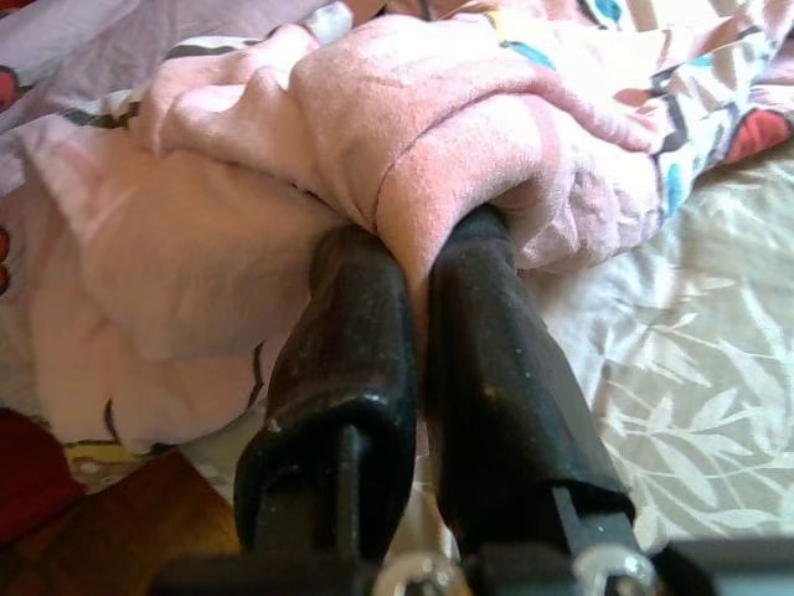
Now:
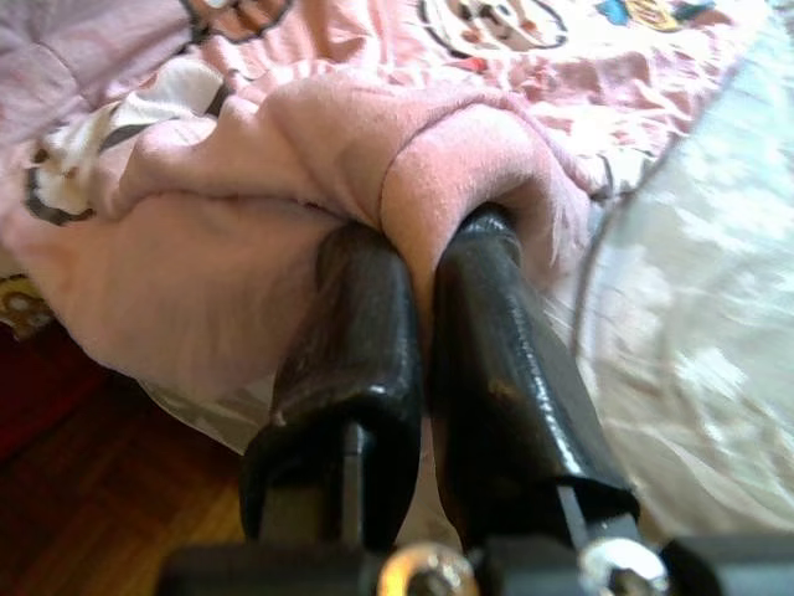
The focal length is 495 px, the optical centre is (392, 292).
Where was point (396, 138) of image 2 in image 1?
moved
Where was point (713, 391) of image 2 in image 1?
out of view
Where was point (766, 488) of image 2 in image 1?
out of view
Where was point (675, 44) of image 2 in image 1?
out of view
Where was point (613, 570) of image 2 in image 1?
on the gripper
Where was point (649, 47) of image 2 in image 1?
out of view
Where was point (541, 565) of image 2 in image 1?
on the gripper
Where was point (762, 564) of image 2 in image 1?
on the gripper
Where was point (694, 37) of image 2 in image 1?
out of view
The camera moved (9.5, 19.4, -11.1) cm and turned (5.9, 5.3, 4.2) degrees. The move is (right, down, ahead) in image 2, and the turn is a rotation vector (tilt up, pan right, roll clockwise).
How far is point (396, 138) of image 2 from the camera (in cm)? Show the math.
Match in image 1: it moved, so can't triangulate
Depth ≈ 7.5 cm
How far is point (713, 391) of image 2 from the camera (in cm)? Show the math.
Match in image 1: out of view, so can't triangulate
Depth ≈ 33.5 cm
